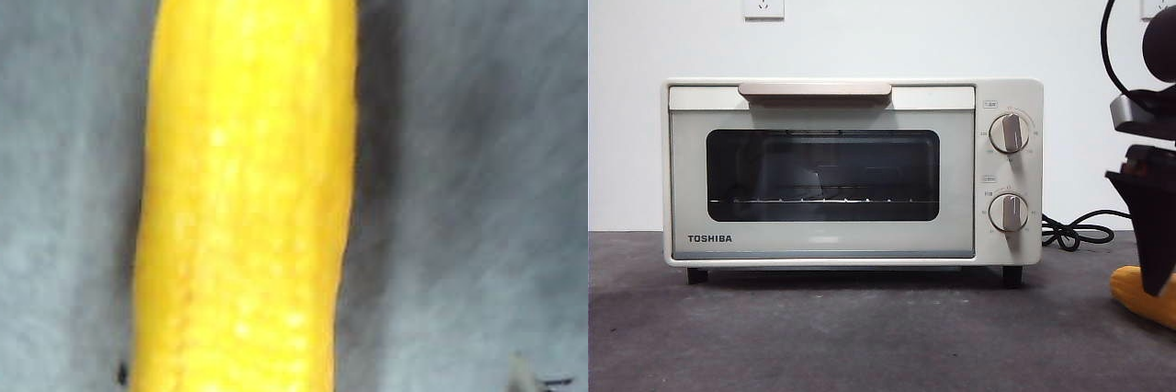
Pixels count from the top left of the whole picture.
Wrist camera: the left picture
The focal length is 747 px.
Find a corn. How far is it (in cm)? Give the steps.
Position in the image: (235, 270)
Edge pixels: (139, 232), (345, 253)
Size in pixels = sqrt((345 - 139)**2 + (253 - 232)**2) = 207 px
Real size ~ 3.8 cm
Distance from the camera = focal length * real size / size in pixels = 747 * 3.8 / 207 = 13.7 cm
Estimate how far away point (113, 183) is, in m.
0.162
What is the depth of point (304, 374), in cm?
13.2
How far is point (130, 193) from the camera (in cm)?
16.2
